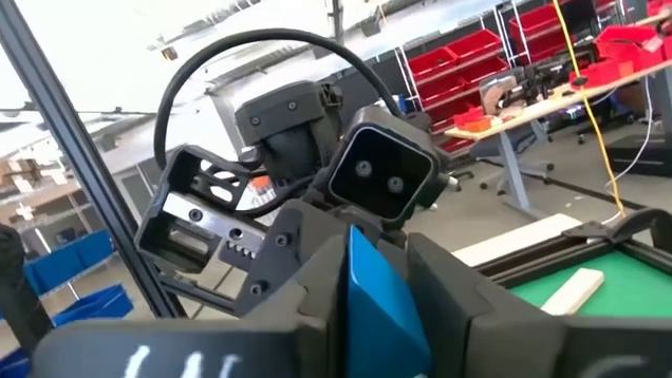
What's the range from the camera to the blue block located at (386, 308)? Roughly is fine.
8 centimeters, roughly.
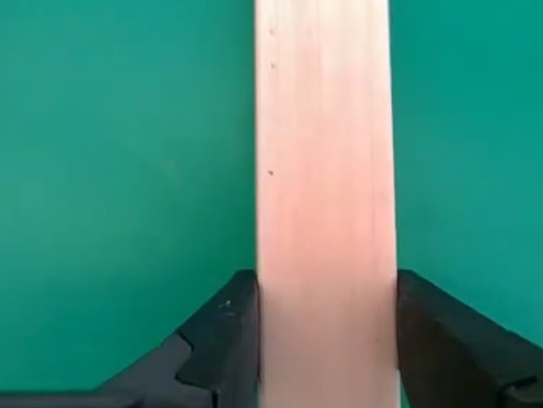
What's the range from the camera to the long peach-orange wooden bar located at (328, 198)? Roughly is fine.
10 centimeters, roughly.
